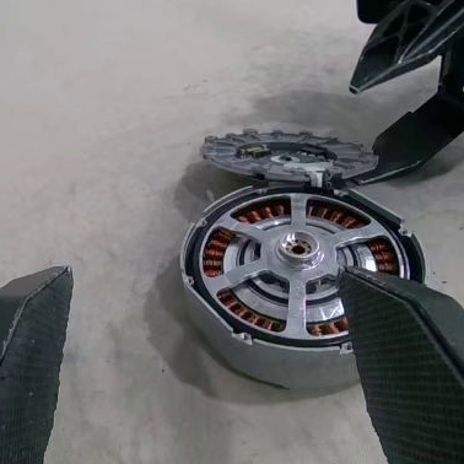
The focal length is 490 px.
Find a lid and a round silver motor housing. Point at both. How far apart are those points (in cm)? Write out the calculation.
Lid: pixel (302, 157), depth ~ 24.2 cm
Round silver motor housing: pixel (255, 255), depth ~ 19.7 cm
Difference in the image plane ~ 5.7 cm
Depth difference = 24.2 - 19.7 = 4.5 cm
Total distance = sqrt(difference in the image plane**2 + depth difference**2) = sqrt(5.7**2 + 4.5**2) = 7.3 cm
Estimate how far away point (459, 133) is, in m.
0.254
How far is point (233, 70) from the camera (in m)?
0.377
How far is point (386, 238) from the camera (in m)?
0.193
